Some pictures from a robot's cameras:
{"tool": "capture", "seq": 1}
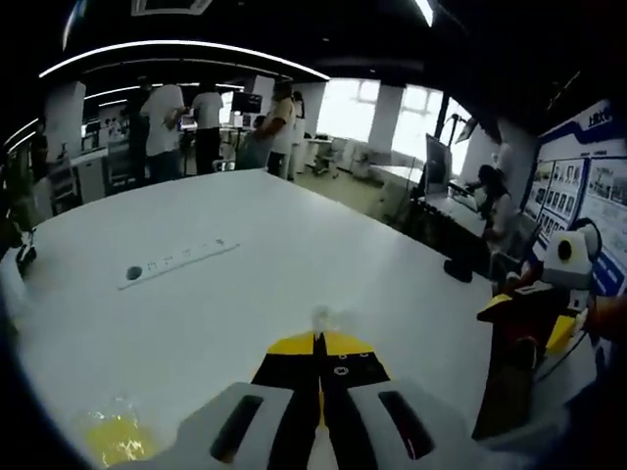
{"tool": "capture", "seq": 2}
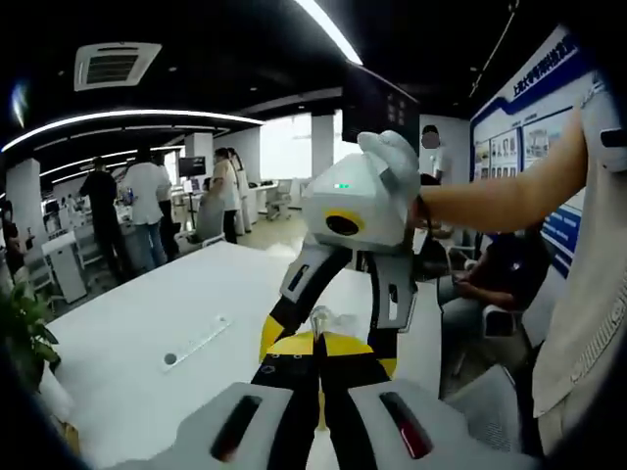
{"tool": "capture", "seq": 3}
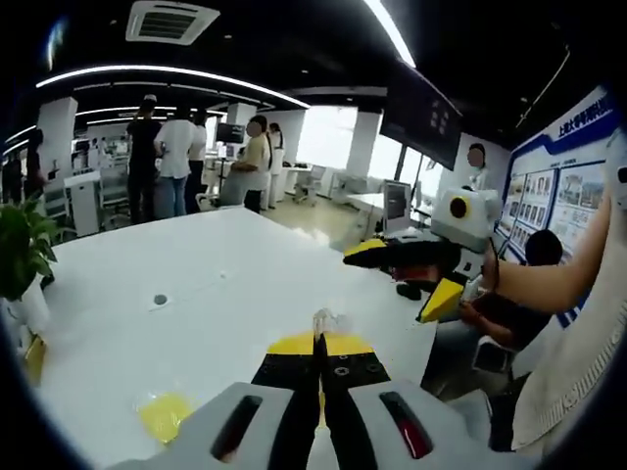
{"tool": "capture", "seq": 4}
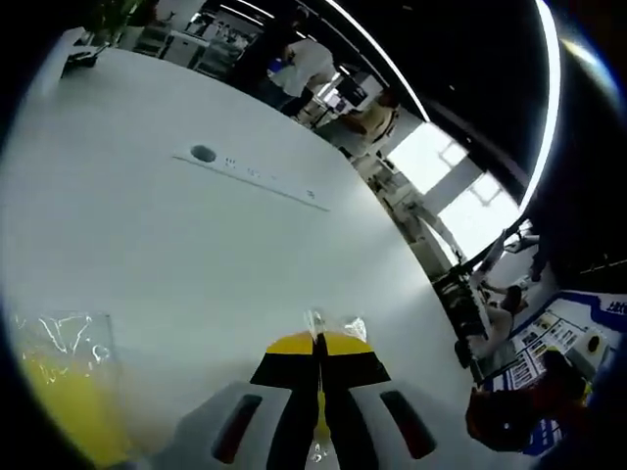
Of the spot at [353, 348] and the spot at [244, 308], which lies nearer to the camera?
the spot at [353, 348]
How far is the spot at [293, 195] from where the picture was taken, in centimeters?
35.2 cm
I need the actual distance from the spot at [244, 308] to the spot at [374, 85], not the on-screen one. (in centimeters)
719.1 cm
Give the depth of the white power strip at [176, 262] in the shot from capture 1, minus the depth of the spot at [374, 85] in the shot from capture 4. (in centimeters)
-481.9 cm
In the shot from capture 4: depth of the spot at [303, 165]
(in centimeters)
48.8 cm
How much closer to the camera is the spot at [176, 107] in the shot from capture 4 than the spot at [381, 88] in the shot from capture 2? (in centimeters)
44.3 cm
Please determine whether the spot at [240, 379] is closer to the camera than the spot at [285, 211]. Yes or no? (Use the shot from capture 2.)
yes
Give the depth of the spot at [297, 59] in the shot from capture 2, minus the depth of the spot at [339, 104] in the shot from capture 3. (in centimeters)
-255.3 cm
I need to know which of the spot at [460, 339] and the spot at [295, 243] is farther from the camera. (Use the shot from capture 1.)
the spot at [295, 243]
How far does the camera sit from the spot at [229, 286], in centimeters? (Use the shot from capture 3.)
54.8 cm
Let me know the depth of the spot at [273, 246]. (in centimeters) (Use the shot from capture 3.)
84.4 cm
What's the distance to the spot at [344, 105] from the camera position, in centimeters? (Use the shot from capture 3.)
478.8 cm
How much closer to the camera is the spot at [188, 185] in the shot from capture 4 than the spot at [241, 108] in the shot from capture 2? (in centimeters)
405.0 cm
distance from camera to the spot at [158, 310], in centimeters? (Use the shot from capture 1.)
24.1 cm
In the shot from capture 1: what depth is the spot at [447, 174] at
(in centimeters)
79.1 cm
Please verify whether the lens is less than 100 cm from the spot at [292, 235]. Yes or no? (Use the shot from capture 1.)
yes
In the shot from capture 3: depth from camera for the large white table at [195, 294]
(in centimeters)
47.6 cm
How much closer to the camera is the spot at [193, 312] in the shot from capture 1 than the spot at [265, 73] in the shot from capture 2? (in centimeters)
242.0 cm
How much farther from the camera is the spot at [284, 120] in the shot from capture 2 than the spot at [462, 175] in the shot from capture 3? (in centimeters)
161.8 cm
